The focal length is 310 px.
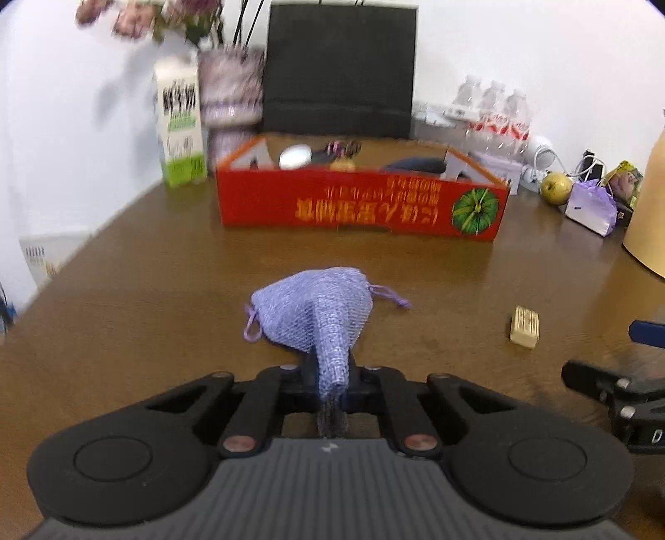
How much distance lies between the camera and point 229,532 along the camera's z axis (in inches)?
1.32

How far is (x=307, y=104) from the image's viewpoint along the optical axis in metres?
0.466

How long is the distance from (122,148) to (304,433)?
75.8cm

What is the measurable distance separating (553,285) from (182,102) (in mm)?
586

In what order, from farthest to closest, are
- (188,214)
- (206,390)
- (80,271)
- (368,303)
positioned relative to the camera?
(188,214)
(80,271)
(368,303)
(206,390)

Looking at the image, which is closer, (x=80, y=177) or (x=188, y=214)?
(x=188, y=214)

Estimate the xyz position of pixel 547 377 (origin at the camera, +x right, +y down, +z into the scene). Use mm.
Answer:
(153, 71, 171)

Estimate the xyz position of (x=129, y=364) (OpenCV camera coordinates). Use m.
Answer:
(-0.135, 0.059, 0.171)

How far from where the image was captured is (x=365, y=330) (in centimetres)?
21.2

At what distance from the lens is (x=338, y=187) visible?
0.307 meters

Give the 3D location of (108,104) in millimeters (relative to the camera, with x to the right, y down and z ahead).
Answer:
(-527, -410, 507)

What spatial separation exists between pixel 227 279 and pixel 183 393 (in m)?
0.186

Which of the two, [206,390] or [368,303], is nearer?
[206,390]

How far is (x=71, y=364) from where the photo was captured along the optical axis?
161 mm

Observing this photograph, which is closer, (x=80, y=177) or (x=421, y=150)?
(x=421, y=150)

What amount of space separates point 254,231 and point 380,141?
29.0 cm

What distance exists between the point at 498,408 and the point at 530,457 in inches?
1.05

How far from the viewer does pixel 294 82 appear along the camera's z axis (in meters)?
0.445

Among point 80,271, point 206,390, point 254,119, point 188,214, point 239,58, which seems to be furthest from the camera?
point 254,119

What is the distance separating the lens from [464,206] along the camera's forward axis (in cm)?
31.3

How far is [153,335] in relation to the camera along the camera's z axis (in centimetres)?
19.7

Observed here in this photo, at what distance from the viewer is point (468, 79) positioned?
1.639 feet

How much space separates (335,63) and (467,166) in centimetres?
27.3
